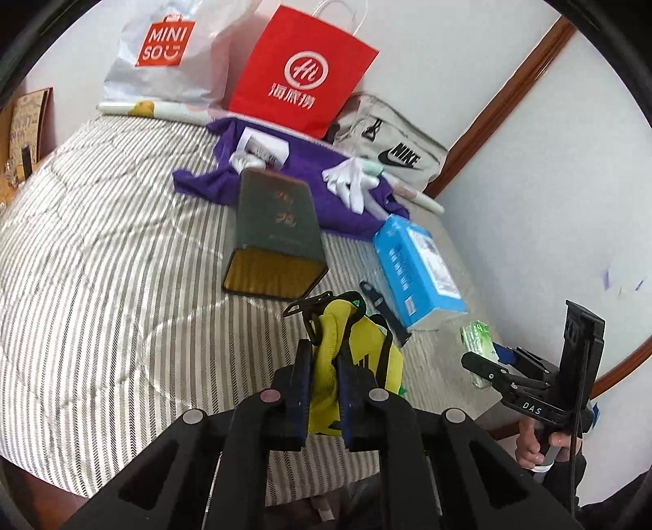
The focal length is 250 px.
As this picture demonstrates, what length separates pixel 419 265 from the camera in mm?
298

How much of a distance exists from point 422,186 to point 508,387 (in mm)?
605

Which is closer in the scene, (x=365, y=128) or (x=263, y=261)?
(x=263, y=261)

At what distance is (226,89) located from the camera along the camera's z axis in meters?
0.37

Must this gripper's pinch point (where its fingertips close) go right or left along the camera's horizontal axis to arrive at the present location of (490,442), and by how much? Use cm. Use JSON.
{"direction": "right", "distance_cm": 4.8}

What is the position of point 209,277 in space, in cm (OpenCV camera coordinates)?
(-10.1, -0.6, 21.0)

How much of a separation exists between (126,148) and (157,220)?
17.1cm

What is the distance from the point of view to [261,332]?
208mm

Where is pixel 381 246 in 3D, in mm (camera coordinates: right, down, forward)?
(88, -54, 360)

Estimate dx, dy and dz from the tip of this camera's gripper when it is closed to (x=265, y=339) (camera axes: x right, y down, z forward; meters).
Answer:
(-0.047, 0.013, 0.075)

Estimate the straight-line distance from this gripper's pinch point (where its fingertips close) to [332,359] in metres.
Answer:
0.03

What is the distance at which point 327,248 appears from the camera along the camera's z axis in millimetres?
321

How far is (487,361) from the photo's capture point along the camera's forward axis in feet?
0.66

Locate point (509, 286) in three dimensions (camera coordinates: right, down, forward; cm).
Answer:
(55.4, 0.9, 58.6)

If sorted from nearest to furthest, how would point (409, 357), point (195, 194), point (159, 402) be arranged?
point (159, 402) → point (195, 194) → point (409, 357)

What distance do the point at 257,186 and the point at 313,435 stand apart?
225 millimetres

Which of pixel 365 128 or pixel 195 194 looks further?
pixel 365 128

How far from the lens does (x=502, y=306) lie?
602 mm

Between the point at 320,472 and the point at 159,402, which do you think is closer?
the point at 159,402

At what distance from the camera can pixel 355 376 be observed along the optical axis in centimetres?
8.7

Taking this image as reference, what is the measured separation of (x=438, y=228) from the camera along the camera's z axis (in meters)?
0.63

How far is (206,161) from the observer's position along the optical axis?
0.30 metres

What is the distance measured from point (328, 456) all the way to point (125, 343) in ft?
0.60

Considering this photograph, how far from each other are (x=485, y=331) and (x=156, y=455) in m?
0.30

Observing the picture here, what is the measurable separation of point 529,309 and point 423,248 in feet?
1.65

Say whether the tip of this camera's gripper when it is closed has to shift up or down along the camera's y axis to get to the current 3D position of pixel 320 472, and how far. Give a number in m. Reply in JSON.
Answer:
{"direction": "down", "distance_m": 0.116}

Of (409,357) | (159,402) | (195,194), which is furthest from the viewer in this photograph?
(409,357)
